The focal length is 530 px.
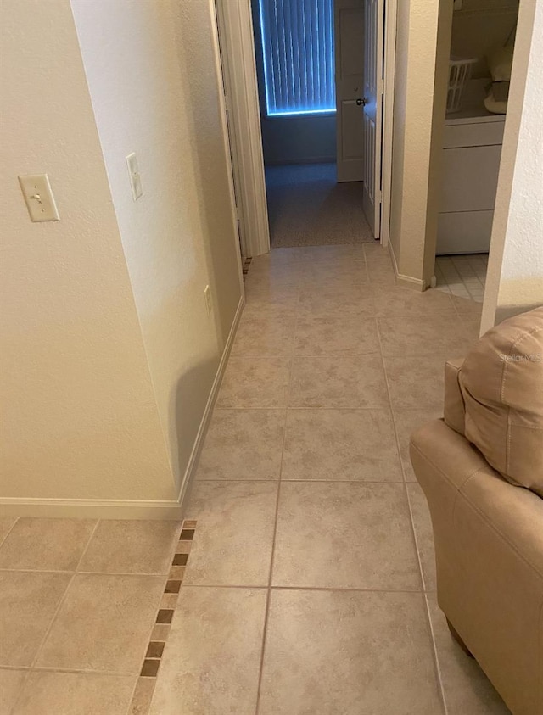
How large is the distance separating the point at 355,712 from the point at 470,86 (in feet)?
12.4

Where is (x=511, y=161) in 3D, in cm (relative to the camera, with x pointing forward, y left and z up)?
(119, -53, 44)

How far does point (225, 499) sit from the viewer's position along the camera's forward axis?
1902 millimetres

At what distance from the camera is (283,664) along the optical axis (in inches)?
54.4

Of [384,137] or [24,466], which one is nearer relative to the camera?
[24,466]

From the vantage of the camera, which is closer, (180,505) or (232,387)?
(180,505)

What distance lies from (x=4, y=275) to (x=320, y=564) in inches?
48.9

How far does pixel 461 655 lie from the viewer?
137 centimetres

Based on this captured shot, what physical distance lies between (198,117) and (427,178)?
138 cm

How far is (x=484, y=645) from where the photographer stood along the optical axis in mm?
1167

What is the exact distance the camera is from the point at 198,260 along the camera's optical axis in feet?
7.29

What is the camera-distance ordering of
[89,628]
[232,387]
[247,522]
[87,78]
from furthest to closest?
[232,387], [247,522], [89,628], [87,78]

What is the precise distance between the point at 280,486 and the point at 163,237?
968mm

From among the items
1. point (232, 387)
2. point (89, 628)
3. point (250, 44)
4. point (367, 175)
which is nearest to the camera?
point (89, 628)

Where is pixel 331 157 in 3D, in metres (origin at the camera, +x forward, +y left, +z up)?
(6.75, -0.76, 2.54)

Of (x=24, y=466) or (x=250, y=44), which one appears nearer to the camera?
(x=24, y=466)

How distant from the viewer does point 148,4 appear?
1.67m

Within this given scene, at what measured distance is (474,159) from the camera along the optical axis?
334 centimetres

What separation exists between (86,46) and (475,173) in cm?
280

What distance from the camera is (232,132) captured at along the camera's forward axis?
11.8 feet

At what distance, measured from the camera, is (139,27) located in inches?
62.5

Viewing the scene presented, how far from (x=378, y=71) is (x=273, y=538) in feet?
9.74

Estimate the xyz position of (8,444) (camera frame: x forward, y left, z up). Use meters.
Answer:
(1.76, 0.87, -0.29)
